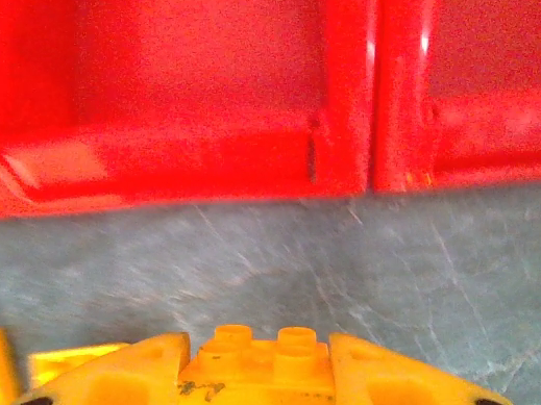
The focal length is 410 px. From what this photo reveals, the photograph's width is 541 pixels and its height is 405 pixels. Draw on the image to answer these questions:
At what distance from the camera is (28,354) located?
159 millimetres

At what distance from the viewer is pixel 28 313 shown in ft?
0.53

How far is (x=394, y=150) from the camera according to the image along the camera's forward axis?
0.11 metres

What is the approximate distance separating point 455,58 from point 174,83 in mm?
105

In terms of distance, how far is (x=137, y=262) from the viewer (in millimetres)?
156

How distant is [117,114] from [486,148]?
0.429ft

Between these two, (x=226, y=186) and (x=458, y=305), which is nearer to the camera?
(x=226, y=186)

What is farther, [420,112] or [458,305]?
[458,305]

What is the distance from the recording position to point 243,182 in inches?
4.75

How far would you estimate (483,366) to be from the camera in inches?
5.46

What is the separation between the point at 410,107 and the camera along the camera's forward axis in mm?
97

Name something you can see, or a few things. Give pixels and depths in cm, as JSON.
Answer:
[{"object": "small yellow plastic toy brick", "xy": [255, 344], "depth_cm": 8.3}]

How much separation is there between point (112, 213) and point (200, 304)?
50 mm

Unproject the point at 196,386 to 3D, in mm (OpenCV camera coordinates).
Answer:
(-13, 31, 69)

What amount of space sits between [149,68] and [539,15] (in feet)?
0.47

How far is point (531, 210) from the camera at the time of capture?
14.1 cm

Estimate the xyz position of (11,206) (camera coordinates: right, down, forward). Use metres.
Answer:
(-0.083, 0.001, 0.128)

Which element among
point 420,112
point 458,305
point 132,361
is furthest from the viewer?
point 458,305
